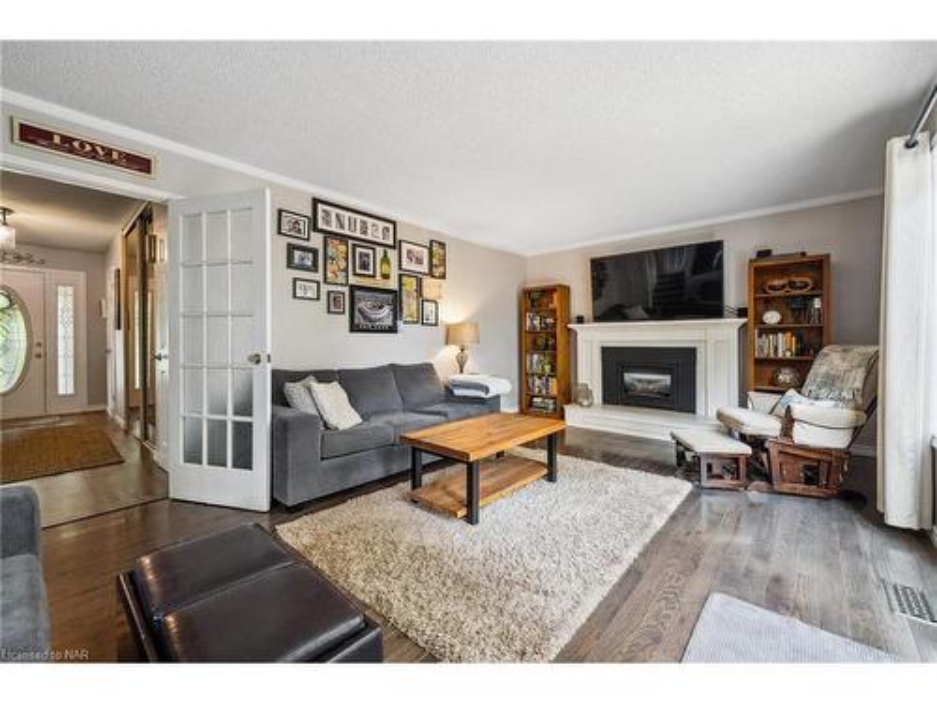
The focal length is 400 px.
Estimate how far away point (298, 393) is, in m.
2.79
